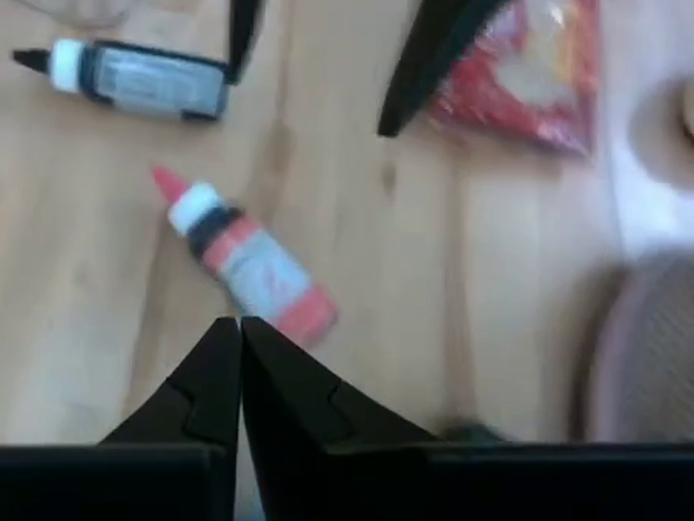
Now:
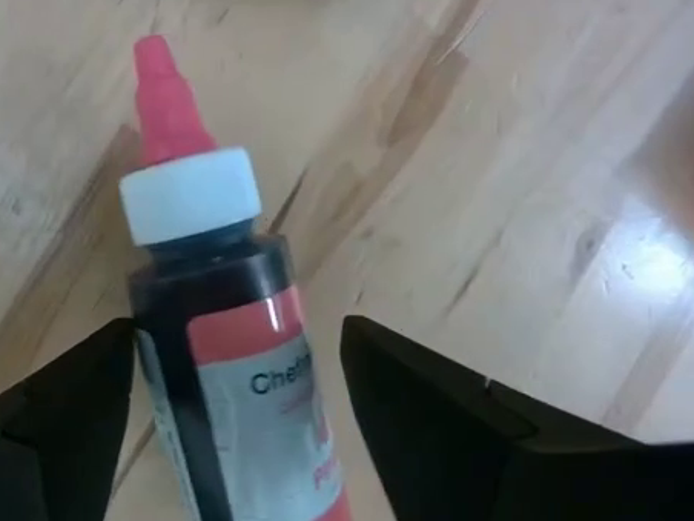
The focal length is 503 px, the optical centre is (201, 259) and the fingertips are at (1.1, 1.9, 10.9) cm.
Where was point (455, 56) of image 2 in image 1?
[287, 129]
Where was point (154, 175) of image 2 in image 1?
[182, 204]
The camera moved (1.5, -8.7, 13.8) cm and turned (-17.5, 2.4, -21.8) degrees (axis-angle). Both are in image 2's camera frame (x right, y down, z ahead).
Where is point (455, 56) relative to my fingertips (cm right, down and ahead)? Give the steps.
Match in image 1: (287, 129)
Lens distortion: small
Corrected for the turn = (287, 129) rotated by (17.5, -2.4, 21.8) degrees = (353, -4)
Parallax in x = 353 - 455 = -102 px
Pixels from centre = 353 - 201 = 152 px
Depth = (focal length * move right - pixels from centre * move ahead) / parallax = (503 * 1.5 - 152 * 13.8) / (-102) = (754.5 - 2097.6) / (-102) = -1343.1 / (-102) = 13.2 cm
Right of the camera: about 6.8 cm
Down from the camera: about -5.4 cm
Offset = (right, down, depth) - fingertips = (6.8, -5.4, 13.2) - (1.1, 1.9, 10.9) = (5.7, -7.3, 2.3) cm
Between the fingers? no
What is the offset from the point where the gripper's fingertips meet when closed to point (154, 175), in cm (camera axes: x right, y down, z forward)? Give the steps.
Match in image 1: (182, 204)
Lens distortion: small
Corrected for the turn = (182, 204) rotated by (17.5, -2.4, 21.8) degrees = (213, 34)
Parallax in y = 34 - 175 = -141 px
Pixels from centre = 34 - 259 = -225 px
Depth = (focal length * move down - pixels from centre * move ahead) / parallax = (503 * (-8.7) - (-225) * 13.8) / (-141) = (-4376.1 - (-3105)) / (-141) = -1271.1 / (-141) = 9.0 cm
Right of the camera = (x - centre x) * depth / focal length = (154 - 201) * 9.0 / 503 = -0.8 cm
Down from the camera = (y - centre y) * depth / focal length = (175 - 259) * 9.0 / 503 = -1.5 cm
Offset = (right, down, depth) - fingertips = (-0.8, -1.5, 9.0) - (1.1, 1.9, 10.9) = (-1.9, -3.4, -1.9) cm
Between the fingers? no
